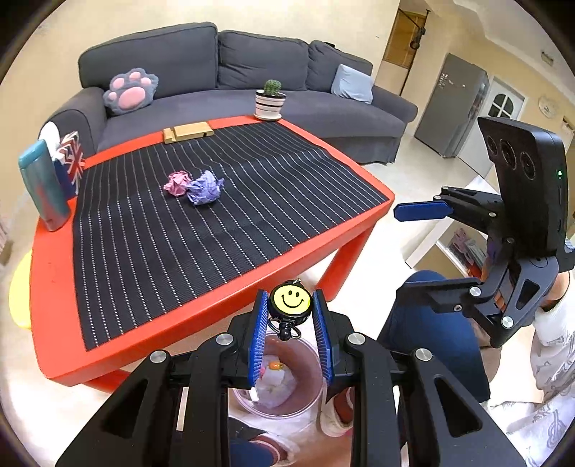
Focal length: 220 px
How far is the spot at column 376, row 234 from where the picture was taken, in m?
1.086
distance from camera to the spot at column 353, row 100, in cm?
140.2
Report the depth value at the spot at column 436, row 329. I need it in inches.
10.7
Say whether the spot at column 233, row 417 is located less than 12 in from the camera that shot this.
No.
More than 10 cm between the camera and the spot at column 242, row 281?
Yes.
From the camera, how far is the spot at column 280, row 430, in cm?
47.1
